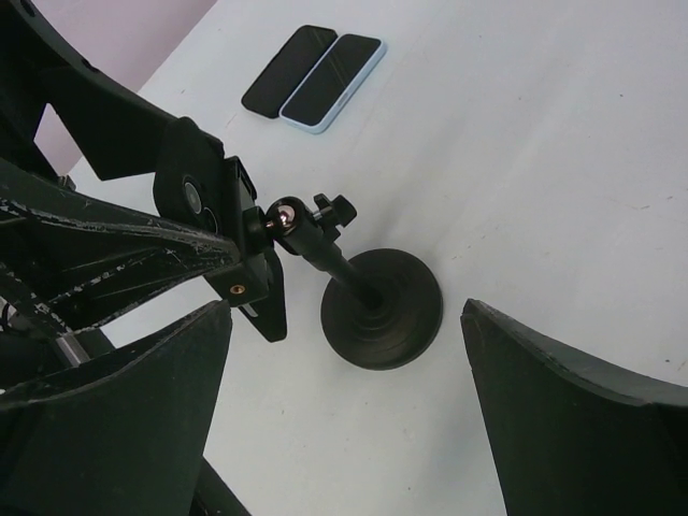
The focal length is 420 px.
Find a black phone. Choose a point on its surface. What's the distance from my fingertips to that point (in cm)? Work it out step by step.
Where the fingertips would meet: at (345, 309), depth ≈ 14.9 cm
Black phone: at (306, 45), depth ≈ 56.9 cm
Forward = object depth − fingertip depth = 56.9 − 14.9 = 42.0 cm
Right of the fingertips ≈ -5.6 cm
Down from the fingertips ≈ -31.1 cm
Straight-line distance = √(forward² + right² + down²) = √(42.0² + (-5.6)² + (-31.1)²) = 52.6 cm
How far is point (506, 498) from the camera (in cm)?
11.0
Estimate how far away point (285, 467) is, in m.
0.361
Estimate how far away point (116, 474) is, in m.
0.077
